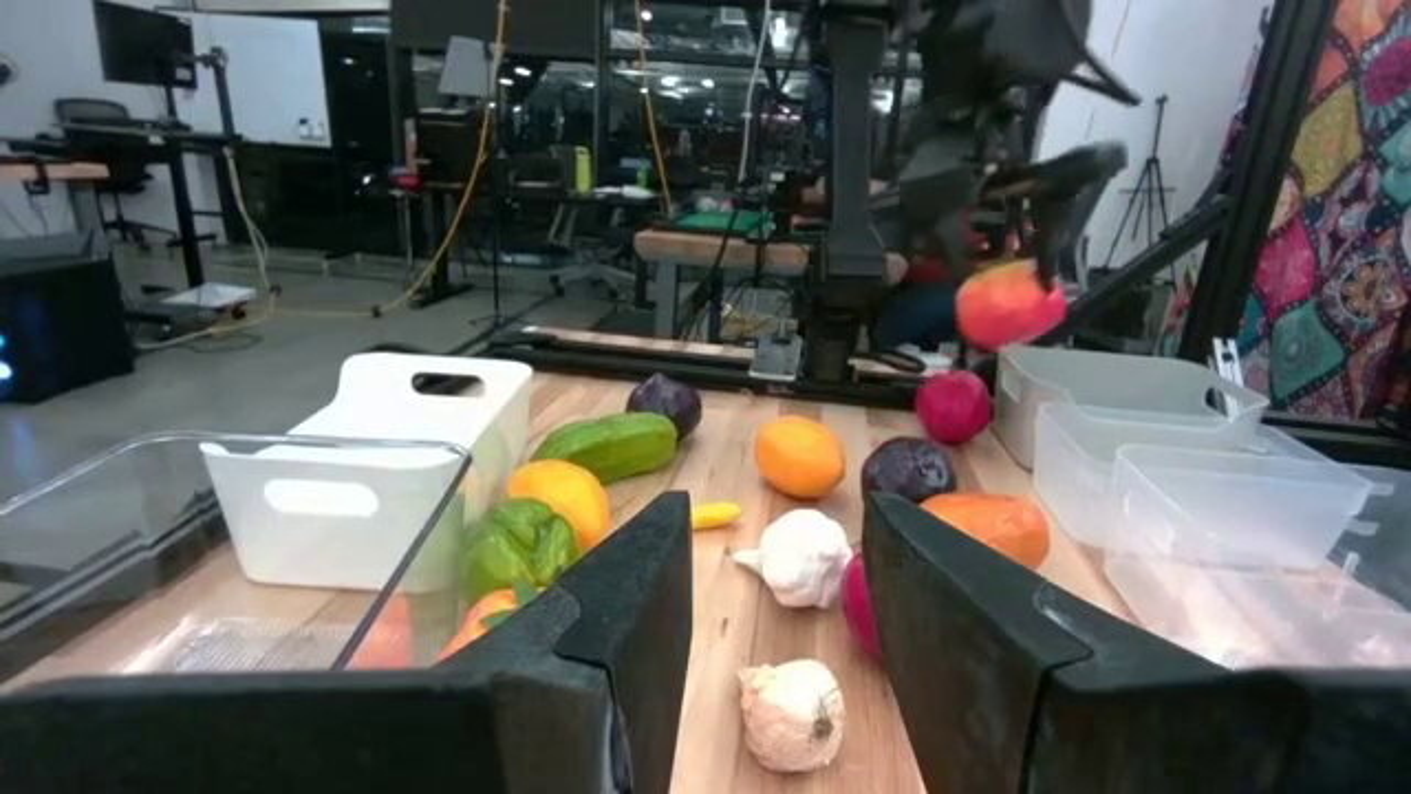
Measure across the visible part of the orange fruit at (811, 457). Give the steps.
True span ≈ 6.5 cm
Endpoints: (757, 457), (845, 457)
Span in the image = 845 - 757 = 88 px
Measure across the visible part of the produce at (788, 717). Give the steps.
True span ≈ 4.3 cm
Endpoints: (743, 724), (843, 709)
Span in the image = √((843 - 743)² + (724 - 709)²) = 101 px
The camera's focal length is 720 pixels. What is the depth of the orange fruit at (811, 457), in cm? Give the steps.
Depth = focal length × true span / span in the image = 720 × 6.5 / 88 = 53.2 cm
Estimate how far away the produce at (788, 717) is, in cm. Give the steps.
Depth = focal length × true span / span in the image = 720 × 4.3 / 101 = 30.7 cm
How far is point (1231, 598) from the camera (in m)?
0.445
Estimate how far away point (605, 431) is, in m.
0.544
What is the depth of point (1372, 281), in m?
2.215
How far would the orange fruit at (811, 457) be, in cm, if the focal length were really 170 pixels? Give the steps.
Depth = focal length × true span / span in the image = 170 × 6.5 / 88 = 12.6 cm
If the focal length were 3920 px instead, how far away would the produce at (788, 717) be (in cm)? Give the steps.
Depth = focal length × true span / span in the image = 3920 × 4.3 / 101 = 166.9 cm
